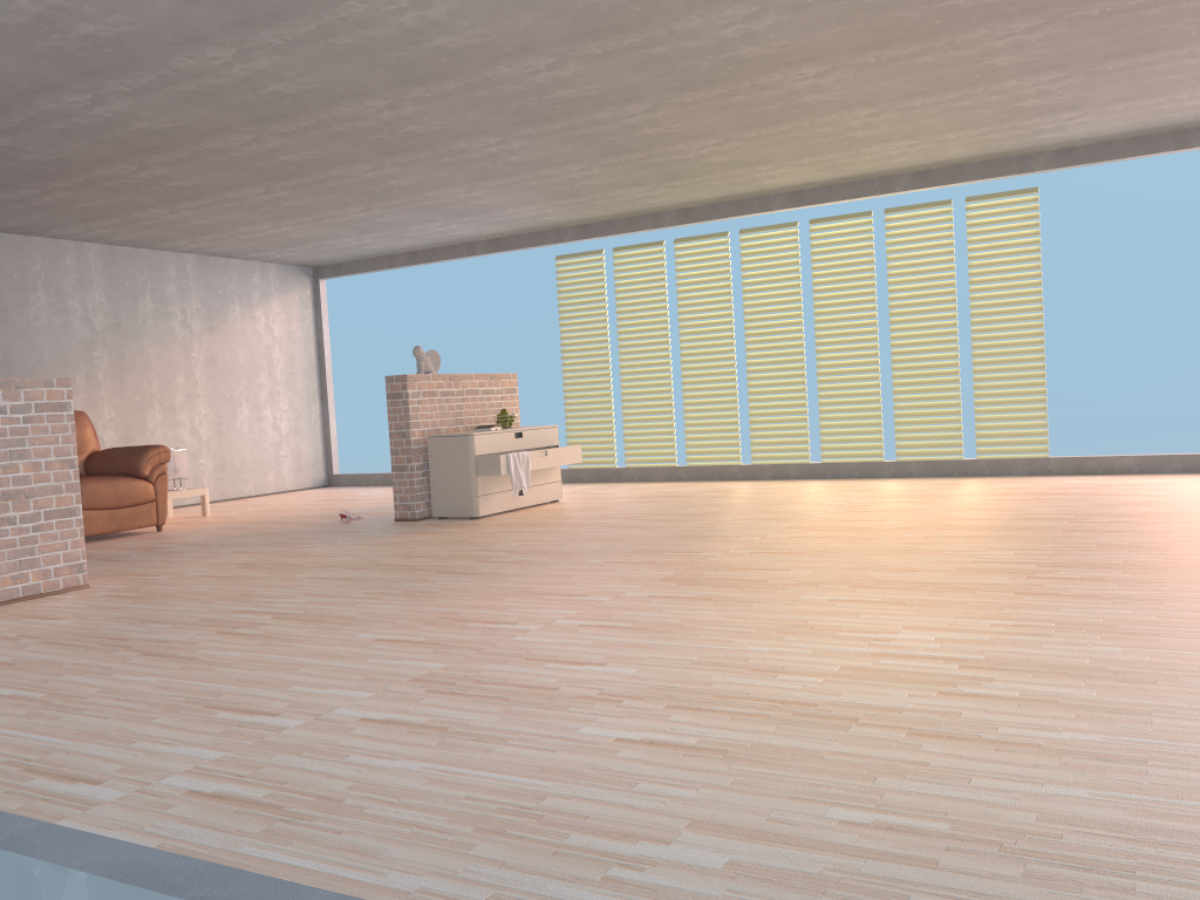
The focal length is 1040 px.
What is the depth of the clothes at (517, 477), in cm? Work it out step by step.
Edge pixels: (517, 451), (524, 494)
Actual size: about 30.9 cm
Size in pixels = sqrt((524 - 517)^2 + (494 - 451)^2) = 44 px
Distance = focal length * actual size / size in pixels = 1040 * 30.9 / 44 = 730.4 cm
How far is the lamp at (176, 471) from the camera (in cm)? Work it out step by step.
Edge pixels: (177, 447), (177, 490)
Actual size: about 37.2 cm
Size in pixels = 490 - 447 = 43 px
Distance = focal length * actual size / size in pixels = 1040 * 37.2 / 43 = 899.7 cm
